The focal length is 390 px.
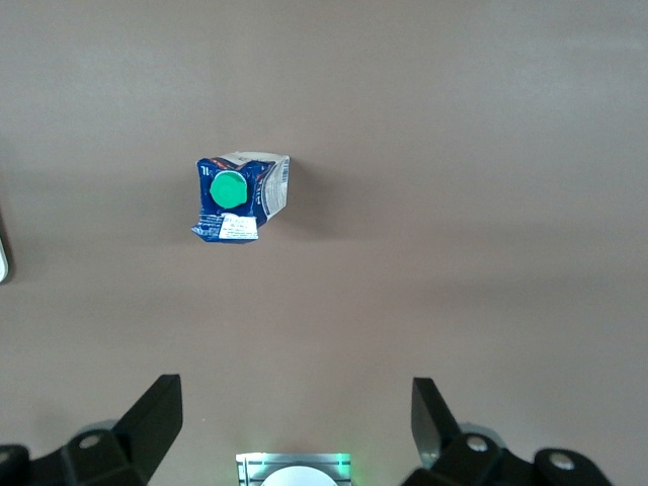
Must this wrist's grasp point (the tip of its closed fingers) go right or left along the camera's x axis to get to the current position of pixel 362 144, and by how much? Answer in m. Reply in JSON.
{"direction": "right", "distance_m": 0.060}

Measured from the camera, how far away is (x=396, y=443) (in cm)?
66.5

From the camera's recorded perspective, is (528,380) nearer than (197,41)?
No

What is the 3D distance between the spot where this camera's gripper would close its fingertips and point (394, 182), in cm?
42.1

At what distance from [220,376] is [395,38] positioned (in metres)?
0.56

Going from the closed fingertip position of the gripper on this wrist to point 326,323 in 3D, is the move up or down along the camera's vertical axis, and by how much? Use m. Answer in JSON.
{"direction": "down", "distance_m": 0.062}

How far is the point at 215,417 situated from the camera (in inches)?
25.82

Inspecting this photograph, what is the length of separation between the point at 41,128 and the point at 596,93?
0.75 metres

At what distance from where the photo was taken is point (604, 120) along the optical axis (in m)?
0.52

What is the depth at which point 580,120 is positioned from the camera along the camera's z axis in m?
0.52

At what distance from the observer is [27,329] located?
61.6cm

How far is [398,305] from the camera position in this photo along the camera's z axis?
59.5 centimetres

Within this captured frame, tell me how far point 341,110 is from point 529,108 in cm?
24.8

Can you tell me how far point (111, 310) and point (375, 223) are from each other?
42.6cm

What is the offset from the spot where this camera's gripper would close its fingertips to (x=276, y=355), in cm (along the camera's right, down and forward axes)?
(-6.8, 11.7, 45.8)

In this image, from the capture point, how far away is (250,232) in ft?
1.18

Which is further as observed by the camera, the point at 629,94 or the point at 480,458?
the point at 629,94

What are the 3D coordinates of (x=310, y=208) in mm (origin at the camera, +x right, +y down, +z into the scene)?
(-23, -52, 556)

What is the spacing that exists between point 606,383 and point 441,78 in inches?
21.60

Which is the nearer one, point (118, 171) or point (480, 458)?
point (480, 458)

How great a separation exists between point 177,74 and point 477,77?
0.39 m

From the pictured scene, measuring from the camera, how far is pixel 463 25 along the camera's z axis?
0.49 meters

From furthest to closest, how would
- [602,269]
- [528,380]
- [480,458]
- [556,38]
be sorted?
[528,380]
[602,269]
[556,38]
[480,458]

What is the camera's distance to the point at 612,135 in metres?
0.52

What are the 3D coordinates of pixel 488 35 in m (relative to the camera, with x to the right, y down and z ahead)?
(0.205, -0.265, 0.493)

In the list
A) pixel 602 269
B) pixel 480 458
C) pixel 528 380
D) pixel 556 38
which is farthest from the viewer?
pixel 528 380

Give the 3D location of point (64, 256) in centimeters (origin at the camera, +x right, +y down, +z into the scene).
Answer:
(-39.3, 1.8, 58.1)
